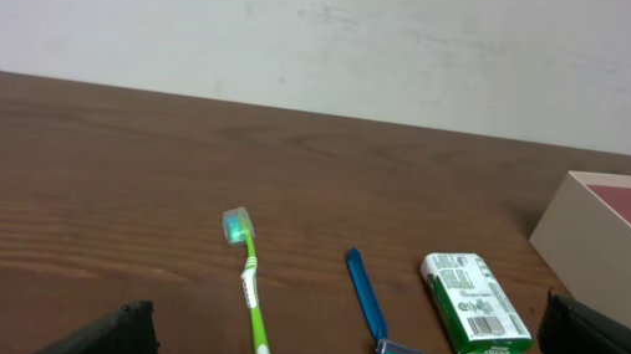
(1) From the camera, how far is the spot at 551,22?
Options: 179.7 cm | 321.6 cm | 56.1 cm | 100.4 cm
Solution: 56.1 cm
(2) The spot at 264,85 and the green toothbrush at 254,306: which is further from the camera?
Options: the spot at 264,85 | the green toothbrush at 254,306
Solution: the spot at 264,85
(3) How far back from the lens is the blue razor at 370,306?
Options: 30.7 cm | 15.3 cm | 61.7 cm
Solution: 30.7 cm
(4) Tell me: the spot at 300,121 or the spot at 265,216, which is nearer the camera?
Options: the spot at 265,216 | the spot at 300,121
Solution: the spot at 265,216
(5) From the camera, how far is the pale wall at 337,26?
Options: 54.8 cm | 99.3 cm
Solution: 54.8 cm
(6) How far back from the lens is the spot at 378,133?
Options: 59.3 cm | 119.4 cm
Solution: 59.3 cm
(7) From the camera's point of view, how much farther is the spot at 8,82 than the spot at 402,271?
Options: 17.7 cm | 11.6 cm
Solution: 17.7 cm
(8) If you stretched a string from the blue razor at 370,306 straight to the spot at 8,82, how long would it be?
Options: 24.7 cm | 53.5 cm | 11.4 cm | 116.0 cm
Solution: 53.5 cm
